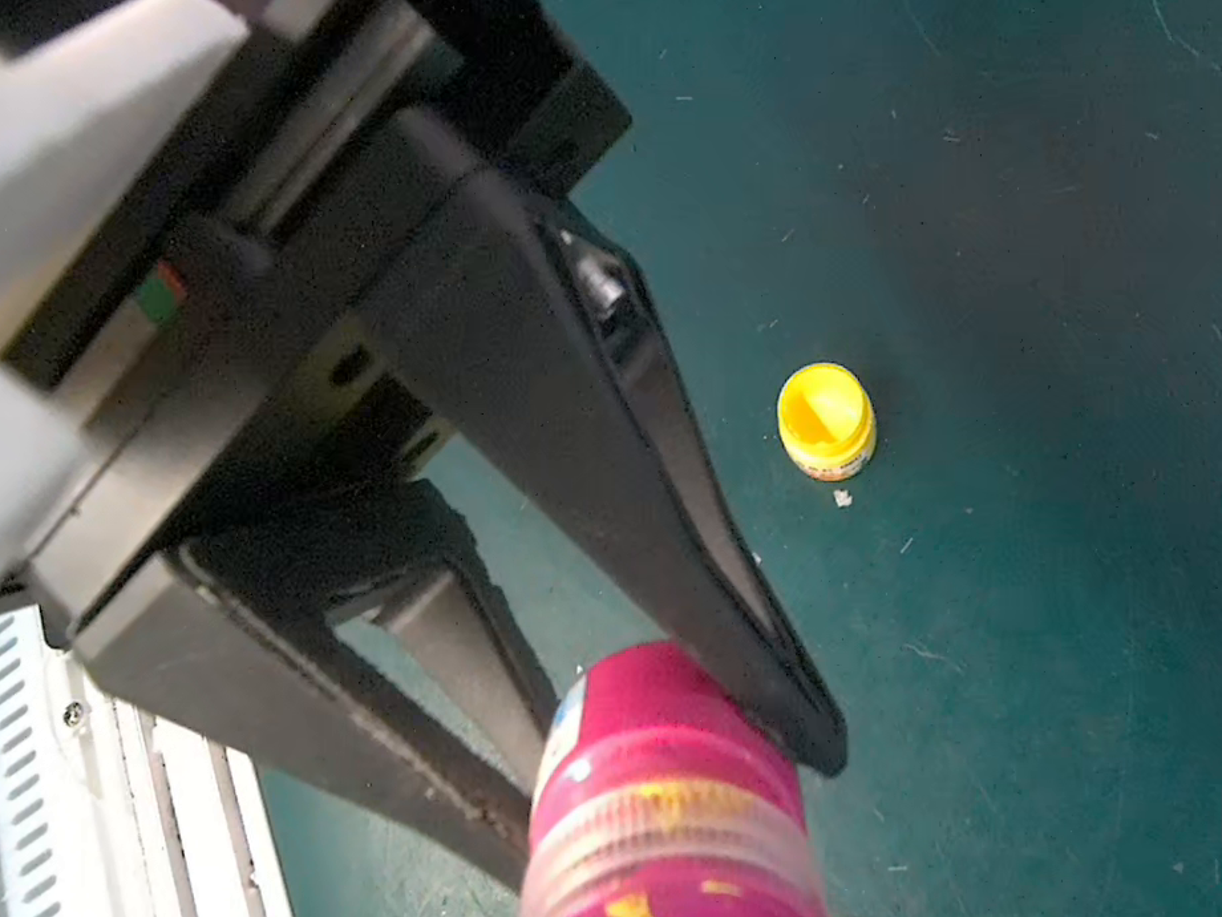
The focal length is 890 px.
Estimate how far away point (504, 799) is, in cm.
12.5
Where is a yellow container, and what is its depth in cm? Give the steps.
Position in the image: (830, 425)
Edges: (802, 368), (850, 476)
Apparent size = √((850 − 802)² + (476 − 368)²) = 118 px
Physical size ≈ 4.0 cm
Distance = focal length × physical size / apparent size = 890 × 4.0 / 118 = 30.2 cm
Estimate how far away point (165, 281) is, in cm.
10.7
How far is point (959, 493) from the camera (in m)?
0.324
